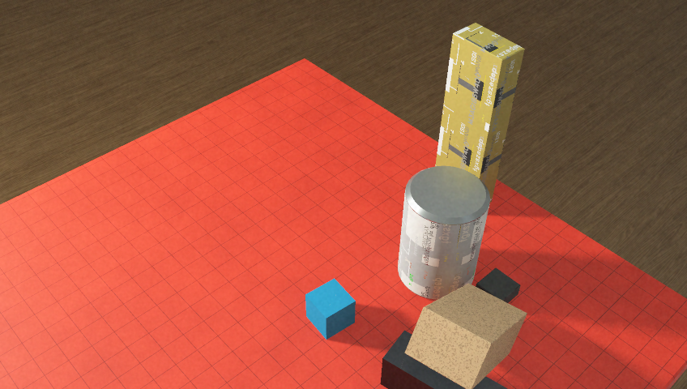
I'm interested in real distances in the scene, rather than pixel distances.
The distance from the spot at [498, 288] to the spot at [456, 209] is 107 millimeters.
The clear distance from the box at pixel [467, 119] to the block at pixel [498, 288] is 86 millimeters.
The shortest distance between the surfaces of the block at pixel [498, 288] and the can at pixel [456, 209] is 6 millimeters.
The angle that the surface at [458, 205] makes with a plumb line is 90 deg.
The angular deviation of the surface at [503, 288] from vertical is 90 deg.
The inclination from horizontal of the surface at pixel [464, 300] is 34 deg.
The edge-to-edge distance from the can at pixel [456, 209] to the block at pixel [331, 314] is 63 millimeters.
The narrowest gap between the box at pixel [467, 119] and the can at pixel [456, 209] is 56 millimeters.
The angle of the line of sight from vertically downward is 46 deg.
